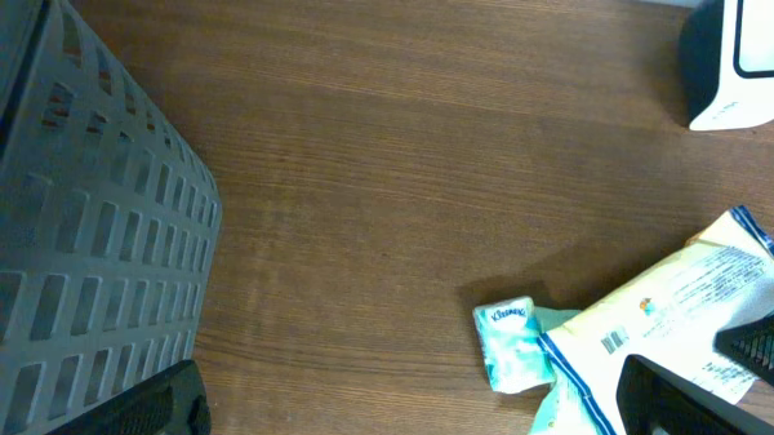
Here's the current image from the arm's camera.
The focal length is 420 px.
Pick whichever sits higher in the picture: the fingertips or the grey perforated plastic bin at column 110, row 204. the grey perforated plastic bin at column 110, row 204
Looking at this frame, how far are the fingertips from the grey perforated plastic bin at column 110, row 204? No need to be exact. 19 cm
